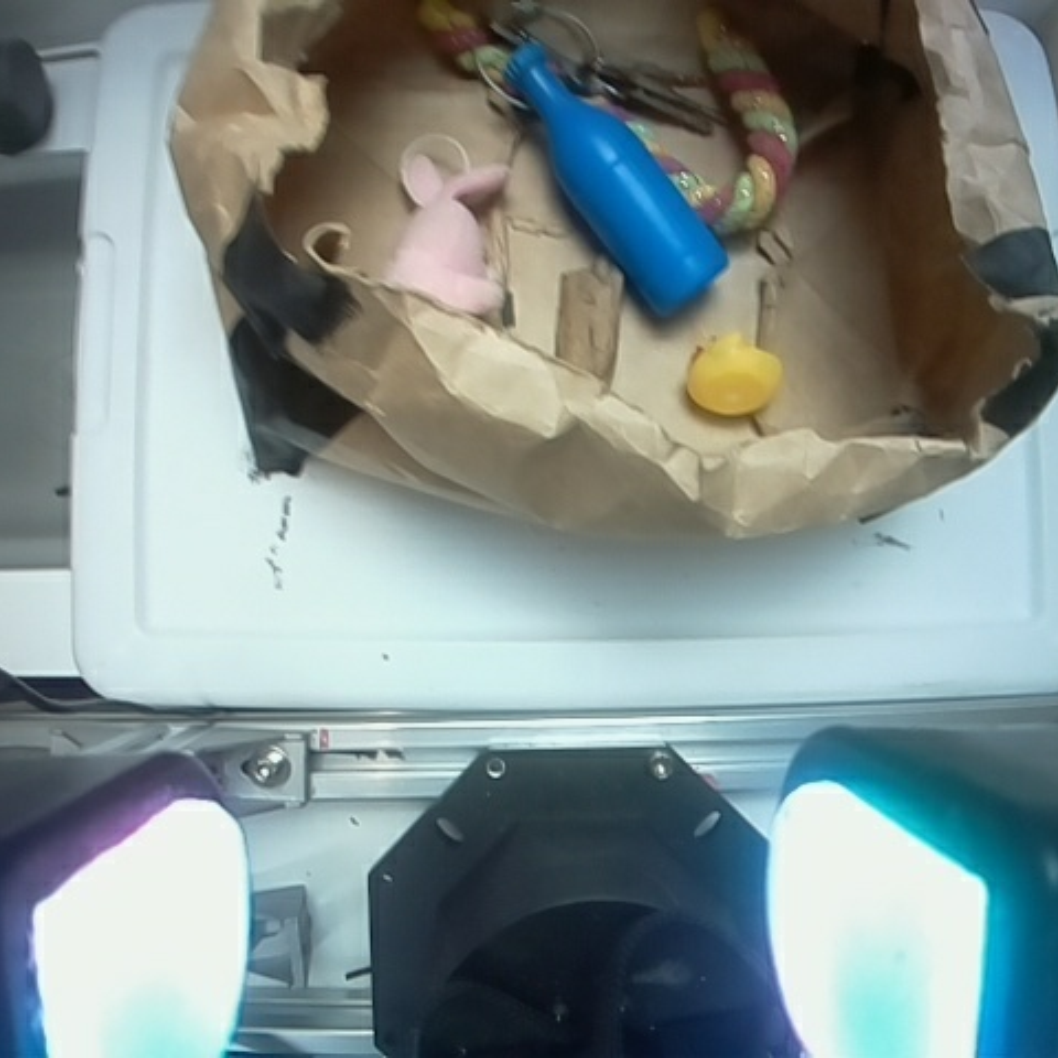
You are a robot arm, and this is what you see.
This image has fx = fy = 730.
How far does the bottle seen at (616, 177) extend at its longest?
~11.1 centimeters
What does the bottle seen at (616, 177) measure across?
~3.2 centimeters
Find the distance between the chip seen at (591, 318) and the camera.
~27.6 centimeters
